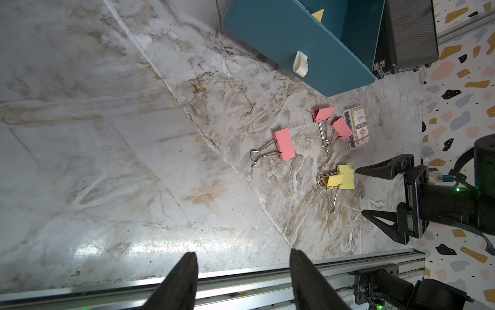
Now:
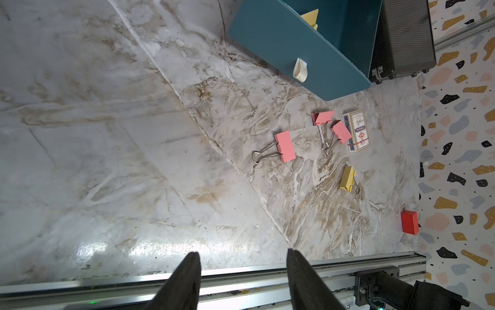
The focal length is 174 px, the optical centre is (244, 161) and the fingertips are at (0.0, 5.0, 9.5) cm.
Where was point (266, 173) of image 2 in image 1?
[265, 172]
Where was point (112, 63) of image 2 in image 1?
[100, 57]
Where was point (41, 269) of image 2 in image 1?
[27, 276]
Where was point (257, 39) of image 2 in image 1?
[254, 30]
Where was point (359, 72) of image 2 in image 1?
[362, 65]
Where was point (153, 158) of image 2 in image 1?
[146, 158]
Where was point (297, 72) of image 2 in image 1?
[297, 66]
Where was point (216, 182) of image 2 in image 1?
[212, 182]
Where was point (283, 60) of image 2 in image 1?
[283, 53]
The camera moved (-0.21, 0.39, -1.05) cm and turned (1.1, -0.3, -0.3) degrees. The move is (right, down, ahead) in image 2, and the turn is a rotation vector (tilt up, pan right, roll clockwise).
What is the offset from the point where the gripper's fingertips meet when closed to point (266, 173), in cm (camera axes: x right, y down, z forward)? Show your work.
In image 1: (265, 172)
Lens distortion: small
With the camera's turn undone = (265, 172) rotated by (-1.1, 0.3, 0.3) degrees = (266, 175)
Disparity in y = 175 - 173 = 2 px, too small to triangulate
Depth ≈ 31.1 cm
Right of the camera = (x - centre x) * depth / focal length = (266 - 244) * 31.1 / 174 = 3.9 cm
Down from the camera = (y - centre y) * depth / focal length = (173 - 161) * 31.1 / 174 = 2.1 cm
Offset = (right, down, depth) - fingertips = (3.9, 2.1, 31.1) - (0.0, 5.0, 9.5) = (3.9, -2.9, 21.6) cm
Would the fingertips close on that exact spot? no
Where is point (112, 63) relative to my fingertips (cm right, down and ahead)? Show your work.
In image 1: (100, 57)
Lens distortion: small
With the camera's turn undone = (100, 57) rotated by (-1.1, 0.3, 0.3) degrees = (104, 61)
Disparity in x = 104 - 112 = -8 px, too small to triangulate
Depth ≈ 21.2 cm
Right of the camera ≈ -16.1 cm
Down from the camera ≈ -11.2 cm
Offset = (right, down, depth) - fingertips = (-16.1, -11.2, 21.2) - (0.0, 5.0, 9.5) = (-16.1, -16.2, 11.7) cm
Would the fingertips close on that exact spot? no
